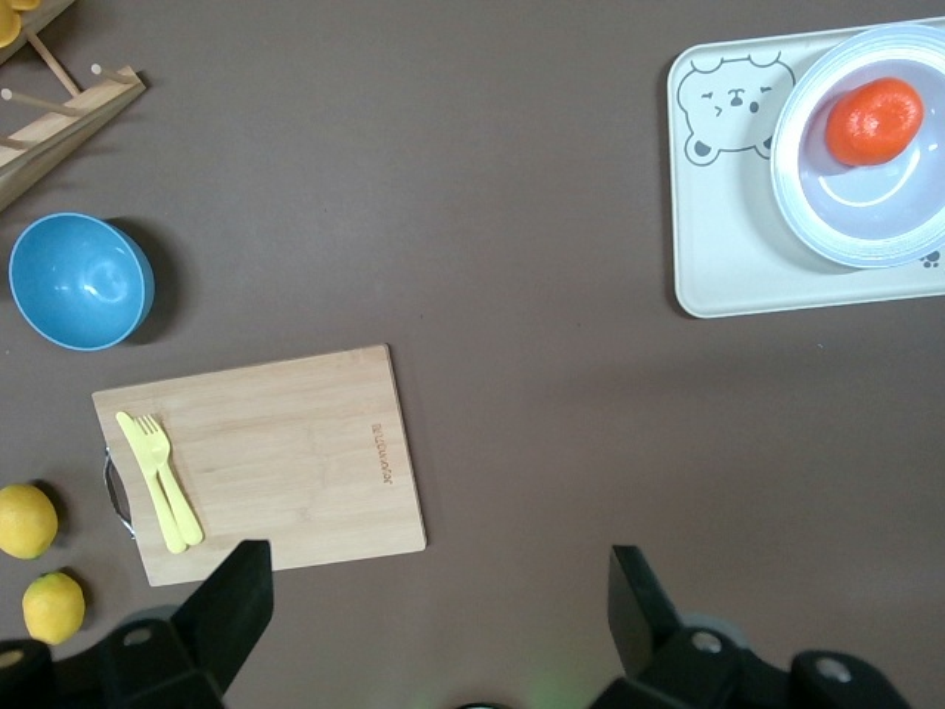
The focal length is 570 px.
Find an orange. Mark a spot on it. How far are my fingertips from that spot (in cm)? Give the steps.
Where the fingertips would meet: pixel (441, 577), depth ≈ 16.4 cm
Orange: pixel (874, 121), depth ≈ 51.6 cm
Forward = object depth − fingertip depth = 51.6 − 16.4 = 35.2 cm
Right of the fingertips ≈ 37.2 cm
Down from the fingertips ≈ -28.0 cm
Straight-line distance = √(forward² + right² + down²) = √(35.2² + 37.2² + (-28.0)²) = 58.4 cm
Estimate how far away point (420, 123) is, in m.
0.575
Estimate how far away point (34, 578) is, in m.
0.677
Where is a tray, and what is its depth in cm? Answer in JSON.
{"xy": [740, 262], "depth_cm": 59.5}
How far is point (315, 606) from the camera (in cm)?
67.8
